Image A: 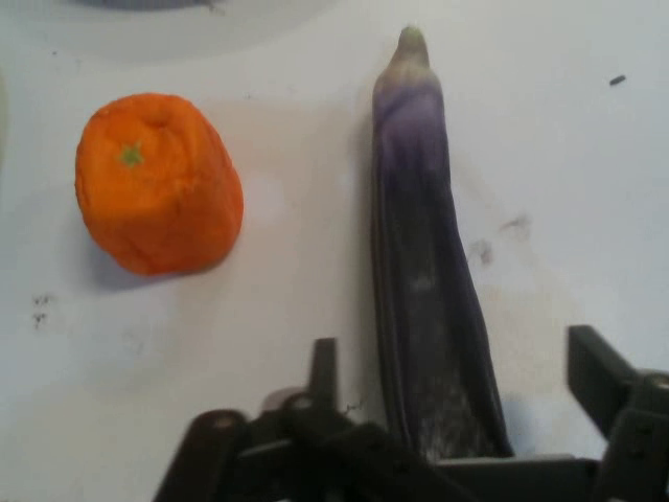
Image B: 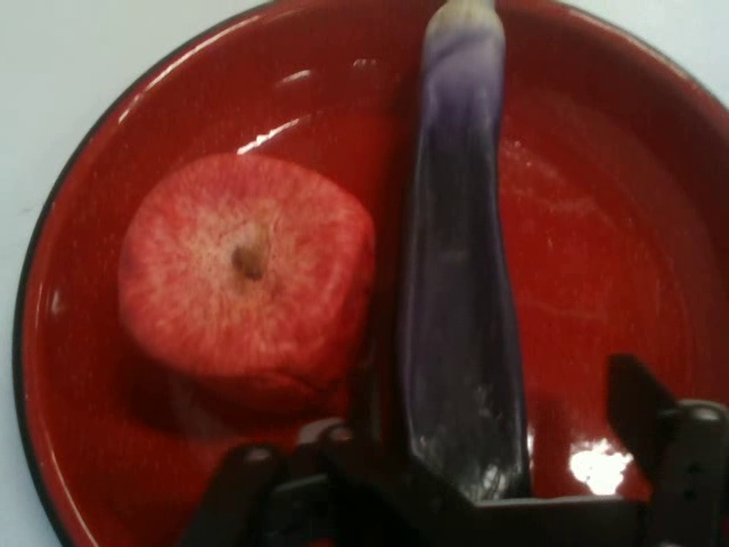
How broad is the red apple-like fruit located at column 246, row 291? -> 0.071 metres.
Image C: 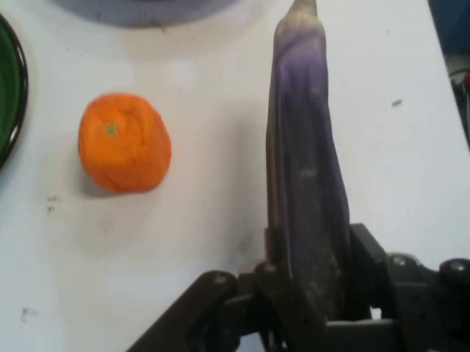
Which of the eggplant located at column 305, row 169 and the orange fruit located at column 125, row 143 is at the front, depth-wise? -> The eggplant.
